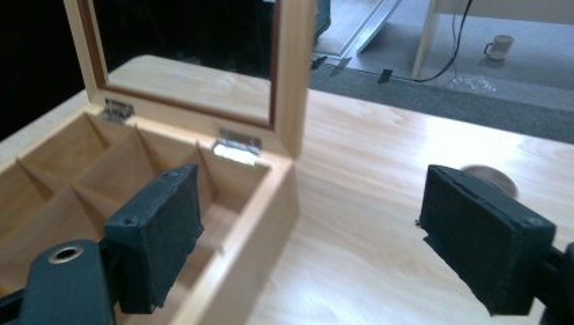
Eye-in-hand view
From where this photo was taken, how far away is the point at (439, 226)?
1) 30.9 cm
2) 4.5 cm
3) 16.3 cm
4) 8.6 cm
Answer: 4)
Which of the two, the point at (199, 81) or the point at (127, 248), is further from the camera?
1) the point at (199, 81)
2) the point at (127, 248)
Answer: 1)
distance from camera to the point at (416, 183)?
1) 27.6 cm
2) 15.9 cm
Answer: 1)
